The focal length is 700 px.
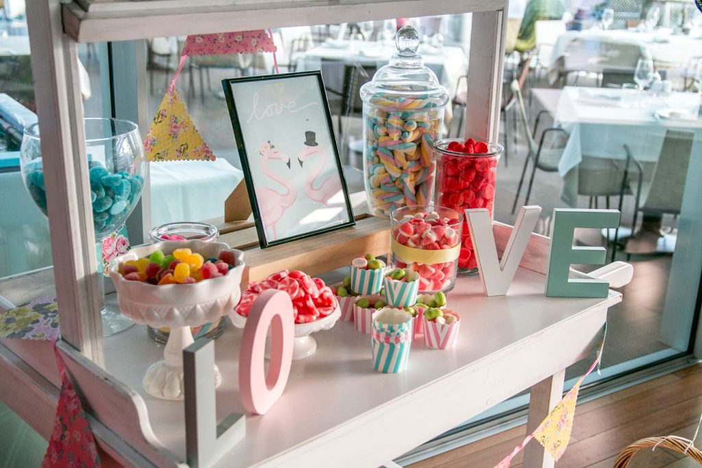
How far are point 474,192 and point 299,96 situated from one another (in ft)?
1.13

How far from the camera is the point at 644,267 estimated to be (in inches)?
108

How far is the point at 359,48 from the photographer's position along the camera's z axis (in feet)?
10.1

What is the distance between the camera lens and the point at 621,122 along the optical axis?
266 cm

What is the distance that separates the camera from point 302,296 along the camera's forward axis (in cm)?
94

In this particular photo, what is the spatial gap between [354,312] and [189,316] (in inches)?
12.9

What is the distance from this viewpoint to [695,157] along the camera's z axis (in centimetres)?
244

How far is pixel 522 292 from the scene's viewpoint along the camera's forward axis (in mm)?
1202

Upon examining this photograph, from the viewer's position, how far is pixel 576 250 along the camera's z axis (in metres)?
1.17

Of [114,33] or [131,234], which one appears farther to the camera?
[131,234]

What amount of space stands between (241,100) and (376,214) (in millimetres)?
340

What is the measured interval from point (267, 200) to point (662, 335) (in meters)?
1.95

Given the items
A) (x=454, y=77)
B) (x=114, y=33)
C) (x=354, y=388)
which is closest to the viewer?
(x=114, y=33)

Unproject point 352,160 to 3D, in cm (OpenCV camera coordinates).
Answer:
(1, -34, 320)

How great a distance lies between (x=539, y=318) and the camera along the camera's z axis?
3.63ft

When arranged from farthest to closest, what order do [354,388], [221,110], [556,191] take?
1. [556,191]
2. [221,110]
3. [354,388]

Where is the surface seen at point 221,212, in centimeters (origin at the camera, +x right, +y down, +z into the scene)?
(-34, -6, 183)

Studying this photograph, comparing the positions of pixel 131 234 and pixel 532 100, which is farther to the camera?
pixel 532 100

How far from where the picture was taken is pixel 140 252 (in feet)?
2.80

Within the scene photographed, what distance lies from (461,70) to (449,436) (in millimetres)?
2144

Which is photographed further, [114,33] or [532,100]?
[532,100]

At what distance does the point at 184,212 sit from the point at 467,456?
1.01m

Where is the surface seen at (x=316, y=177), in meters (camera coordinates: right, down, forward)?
(-0.06, -0.09, 1.15)
